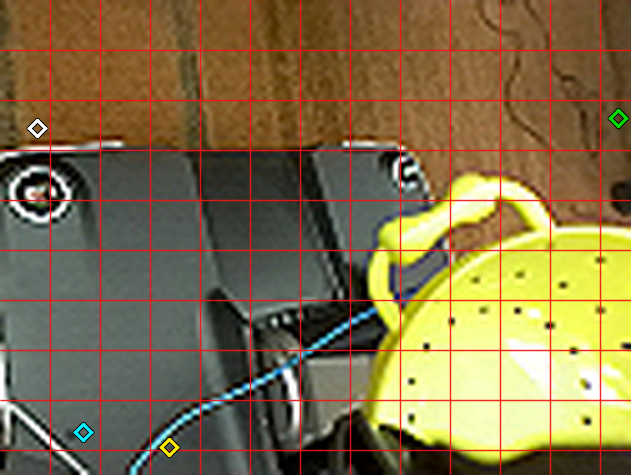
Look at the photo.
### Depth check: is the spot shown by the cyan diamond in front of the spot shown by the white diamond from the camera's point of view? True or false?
true

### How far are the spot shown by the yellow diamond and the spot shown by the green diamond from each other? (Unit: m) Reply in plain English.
It's about 1.818 m.

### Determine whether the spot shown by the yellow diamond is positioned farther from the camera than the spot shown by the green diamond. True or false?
false

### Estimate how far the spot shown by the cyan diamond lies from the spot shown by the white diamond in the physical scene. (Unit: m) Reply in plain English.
Looks like 0.523 m.

